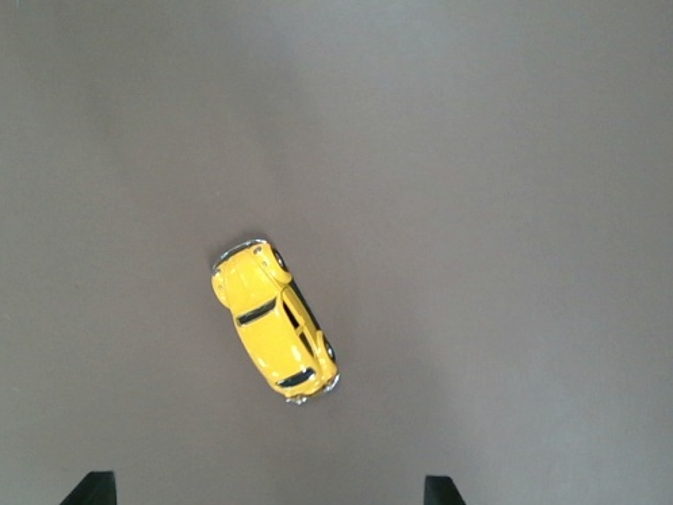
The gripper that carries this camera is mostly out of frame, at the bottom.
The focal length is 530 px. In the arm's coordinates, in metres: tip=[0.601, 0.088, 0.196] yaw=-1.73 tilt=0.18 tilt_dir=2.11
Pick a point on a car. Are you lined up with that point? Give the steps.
Car: at (274, 336)
Going straight down, the gripper lands at: (330, 319)
Gap right in the picture ≈ -0.031 m
Gap up in the picture ≈ -0.002 m
Picture right, in the arm's axes = (cos(yaw), sin(yaw)) = (cos(-1.73), sin(-1.73)) = (-0.159, -0.987)
Picture up, in the arm's axes = (-sin(yaw), cos(yaw)) = (0.987, -0.159)
Move = gap right × picture right + gap up × picture up = -0.031 × (-0.159, -0.987) + (-0.002) × (0.987, -0.159) = (0.003, 0.031) m
Goal = tip + move = (0.601, 0.088) + (0.003, 0.031) = (0.604, 0.119) m
Distance to move = √(0.003² + 0.031²) = 0.031 m
Lined up (within 0.02 m)? 0.031 ≥ 0.02, so no
